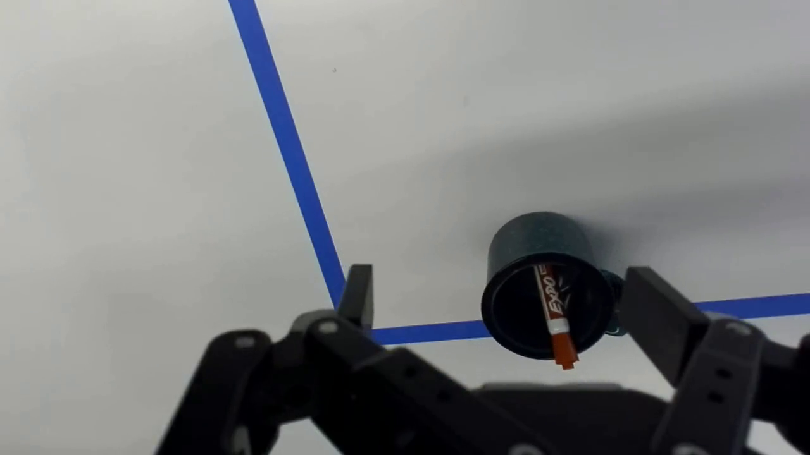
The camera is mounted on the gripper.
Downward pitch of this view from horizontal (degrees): 61
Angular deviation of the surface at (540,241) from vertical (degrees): 5
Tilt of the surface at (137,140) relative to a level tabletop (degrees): 0
